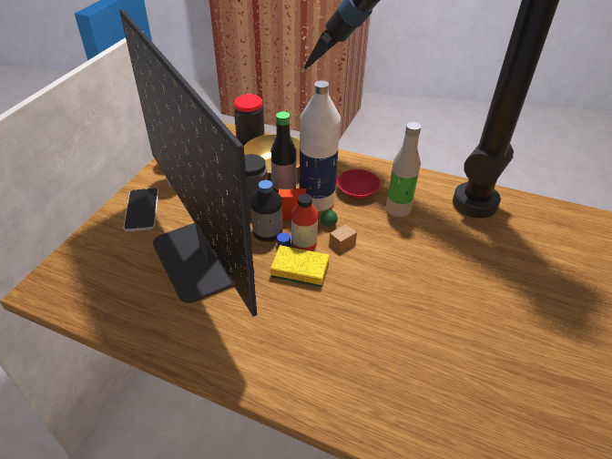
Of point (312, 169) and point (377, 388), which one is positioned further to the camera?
point (312, 169)

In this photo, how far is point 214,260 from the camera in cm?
109.1

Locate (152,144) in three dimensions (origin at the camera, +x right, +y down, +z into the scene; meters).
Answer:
(-0.357, -0.198, 1.150)

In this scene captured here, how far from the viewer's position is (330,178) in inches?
46.18

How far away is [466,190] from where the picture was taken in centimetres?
122.1

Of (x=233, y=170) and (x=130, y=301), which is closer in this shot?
(x=233, y=170)

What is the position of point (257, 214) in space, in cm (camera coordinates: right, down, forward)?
(-10.7, -3.3, 109.9)

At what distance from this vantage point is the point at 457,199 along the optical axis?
122.4 centimetres

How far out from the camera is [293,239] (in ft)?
3.659

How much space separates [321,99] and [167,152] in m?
0.339

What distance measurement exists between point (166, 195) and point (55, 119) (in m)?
0.330

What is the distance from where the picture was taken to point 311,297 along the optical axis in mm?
1034

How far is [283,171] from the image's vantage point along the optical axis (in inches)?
46.50

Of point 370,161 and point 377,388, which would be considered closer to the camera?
point 377,388

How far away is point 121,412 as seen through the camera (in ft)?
5.982

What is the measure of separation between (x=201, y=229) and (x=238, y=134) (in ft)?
1.681

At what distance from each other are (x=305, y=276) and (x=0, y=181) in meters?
0.735

